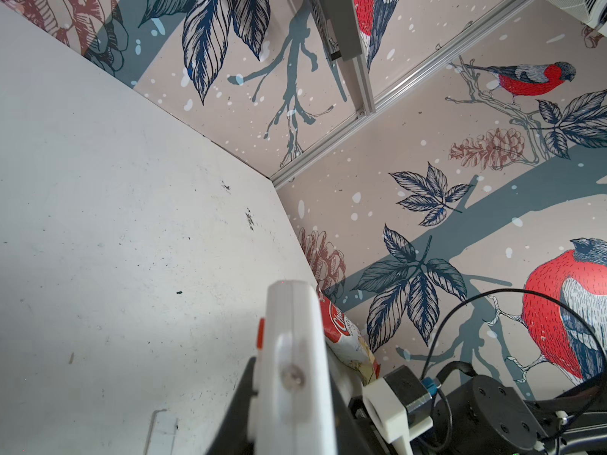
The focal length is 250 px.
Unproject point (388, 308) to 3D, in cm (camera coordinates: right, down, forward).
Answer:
(25.0, 22.5, 78.9)

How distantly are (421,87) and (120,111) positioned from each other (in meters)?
0.84

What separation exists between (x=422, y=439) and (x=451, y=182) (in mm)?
661

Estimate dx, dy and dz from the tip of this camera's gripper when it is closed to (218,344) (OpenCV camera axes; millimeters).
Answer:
(-106, 95, 239)

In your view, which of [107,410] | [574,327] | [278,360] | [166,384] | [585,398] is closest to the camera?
[278,360]

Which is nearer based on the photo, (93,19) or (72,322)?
(72,322)

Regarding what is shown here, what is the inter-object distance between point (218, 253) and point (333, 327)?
32.5cm

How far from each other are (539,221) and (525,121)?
9.87 inches

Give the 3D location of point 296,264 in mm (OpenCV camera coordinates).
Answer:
(-22, 98, 741)

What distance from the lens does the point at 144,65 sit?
459 millimetres

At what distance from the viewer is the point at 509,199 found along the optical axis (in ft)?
2.33

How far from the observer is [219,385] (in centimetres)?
30.4

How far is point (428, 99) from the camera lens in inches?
32.53

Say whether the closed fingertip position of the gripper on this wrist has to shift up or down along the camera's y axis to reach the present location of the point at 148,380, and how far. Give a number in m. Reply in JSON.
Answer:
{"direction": "down", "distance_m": 0.087}

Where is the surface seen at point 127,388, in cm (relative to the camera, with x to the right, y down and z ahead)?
(-15.6, 13.3, 21.7)

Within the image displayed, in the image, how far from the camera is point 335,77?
721 millimetres

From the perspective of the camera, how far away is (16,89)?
0.25 metres

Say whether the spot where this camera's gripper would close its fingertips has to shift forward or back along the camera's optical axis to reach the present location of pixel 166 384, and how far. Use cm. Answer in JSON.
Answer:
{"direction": "forward", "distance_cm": 15.5}

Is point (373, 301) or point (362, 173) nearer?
point (373, 301)

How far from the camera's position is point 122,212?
30.0cm

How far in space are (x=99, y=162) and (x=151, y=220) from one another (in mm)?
89

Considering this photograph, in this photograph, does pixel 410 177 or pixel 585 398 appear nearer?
pixel 585 398

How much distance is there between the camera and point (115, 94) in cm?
39.3

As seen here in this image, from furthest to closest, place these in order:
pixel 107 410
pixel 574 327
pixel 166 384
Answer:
pixel 574 327, pixel 166 384, pixel 107 410

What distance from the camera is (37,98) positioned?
26.9 cm

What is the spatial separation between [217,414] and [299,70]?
0.68 meters

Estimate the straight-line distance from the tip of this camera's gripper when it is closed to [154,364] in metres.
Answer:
0.22
